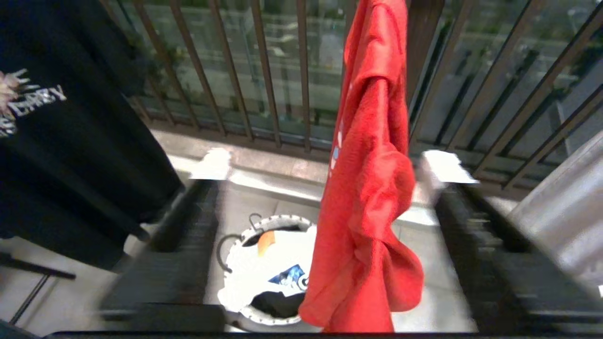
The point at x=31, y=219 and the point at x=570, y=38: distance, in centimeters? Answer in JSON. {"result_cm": 124}
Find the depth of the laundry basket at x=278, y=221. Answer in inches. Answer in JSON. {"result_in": 43}
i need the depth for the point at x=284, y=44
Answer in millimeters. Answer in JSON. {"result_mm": 917}
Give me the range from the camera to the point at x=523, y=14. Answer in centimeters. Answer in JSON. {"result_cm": 66}
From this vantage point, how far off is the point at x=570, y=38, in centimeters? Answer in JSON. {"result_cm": 67}
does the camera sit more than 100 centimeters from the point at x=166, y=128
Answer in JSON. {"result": true}
